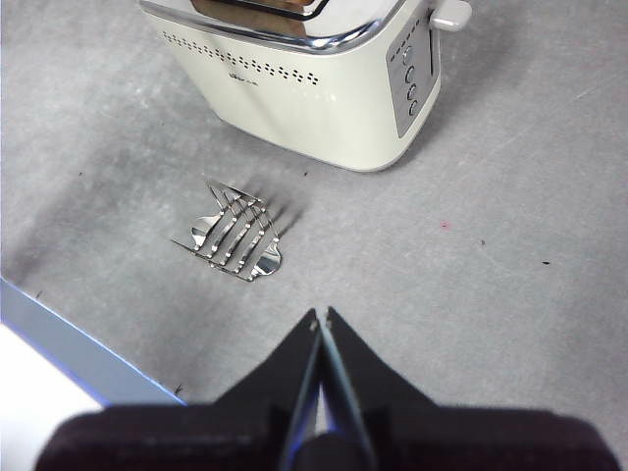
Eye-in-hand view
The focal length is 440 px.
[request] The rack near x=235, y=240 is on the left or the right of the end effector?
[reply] left
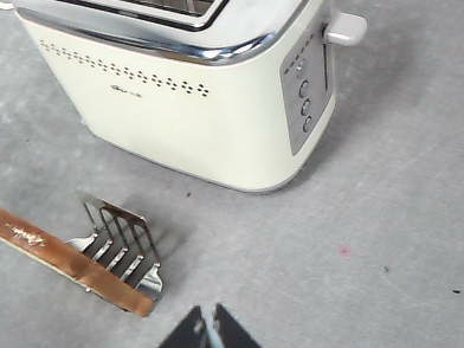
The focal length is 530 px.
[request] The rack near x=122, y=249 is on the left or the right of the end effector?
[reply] left
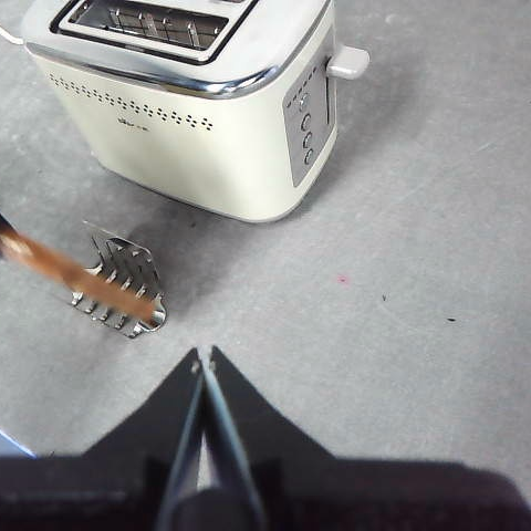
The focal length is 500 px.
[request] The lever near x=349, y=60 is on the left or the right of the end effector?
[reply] right
